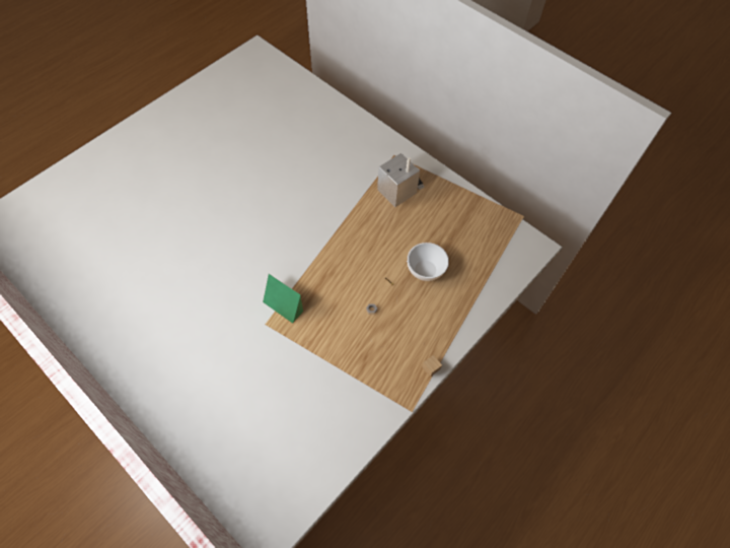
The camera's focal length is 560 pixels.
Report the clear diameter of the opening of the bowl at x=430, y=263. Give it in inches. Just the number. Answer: 3
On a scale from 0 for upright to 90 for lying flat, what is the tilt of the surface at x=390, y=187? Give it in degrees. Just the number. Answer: 1
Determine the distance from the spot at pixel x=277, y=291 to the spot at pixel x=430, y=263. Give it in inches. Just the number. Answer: 13
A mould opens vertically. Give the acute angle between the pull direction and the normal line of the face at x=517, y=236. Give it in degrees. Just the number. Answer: 2
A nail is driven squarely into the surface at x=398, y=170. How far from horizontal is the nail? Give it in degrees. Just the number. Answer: 89
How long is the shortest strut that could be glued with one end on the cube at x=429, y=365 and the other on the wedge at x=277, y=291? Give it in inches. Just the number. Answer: 10
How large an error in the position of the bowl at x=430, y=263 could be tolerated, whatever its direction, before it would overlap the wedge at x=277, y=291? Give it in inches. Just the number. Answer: 9
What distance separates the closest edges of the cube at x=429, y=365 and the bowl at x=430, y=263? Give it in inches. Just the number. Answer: 6
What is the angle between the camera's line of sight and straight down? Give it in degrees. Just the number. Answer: 29
